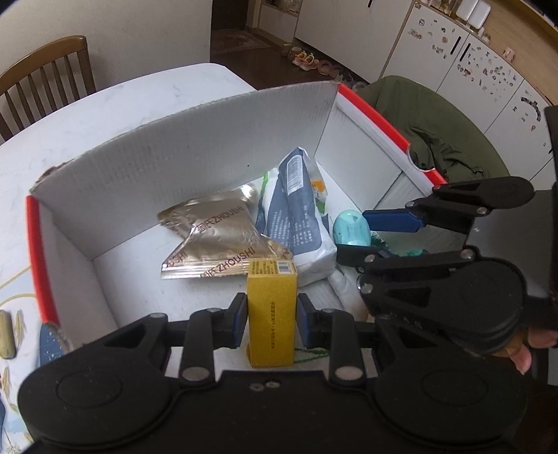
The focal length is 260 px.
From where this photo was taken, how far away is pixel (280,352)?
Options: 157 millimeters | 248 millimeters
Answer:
157 millimeters
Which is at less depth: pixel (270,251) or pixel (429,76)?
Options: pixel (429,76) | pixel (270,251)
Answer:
pixel (270,251)
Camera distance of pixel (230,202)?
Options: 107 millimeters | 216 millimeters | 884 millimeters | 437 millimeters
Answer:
216 millimeters
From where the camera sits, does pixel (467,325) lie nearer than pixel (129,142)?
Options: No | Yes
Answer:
Yes
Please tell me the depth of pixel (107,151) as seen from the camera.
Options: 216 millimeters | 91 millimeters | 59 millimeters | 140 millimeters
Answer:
140 millimeters
